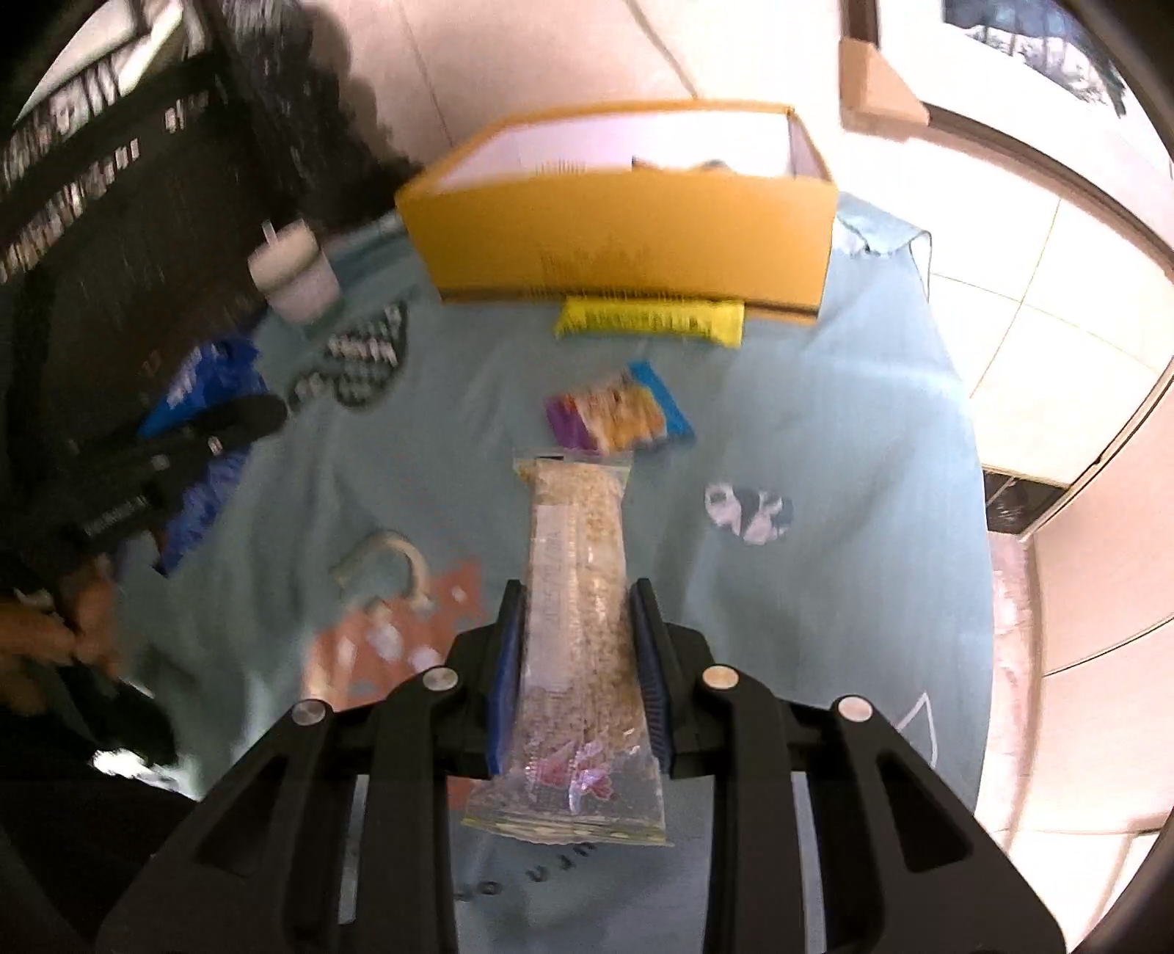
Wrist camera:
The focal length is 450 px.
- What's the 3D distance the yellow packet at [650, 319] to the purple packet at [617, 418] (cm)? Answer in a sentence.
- The 3D distance between the yellow packet at [650, 319] and the purple packet at [617, 418] comes to 9.1 cm.
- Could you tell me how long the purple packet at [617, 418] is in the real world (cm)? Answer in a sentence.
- Taking its longest dimension, the purple packet at [617, 418] measures about 7.5 cm.
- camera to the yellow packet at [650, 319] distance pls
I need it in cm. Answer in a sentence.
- From the lens, the yellow packet at [650, 319] is about 30.5 cm away.
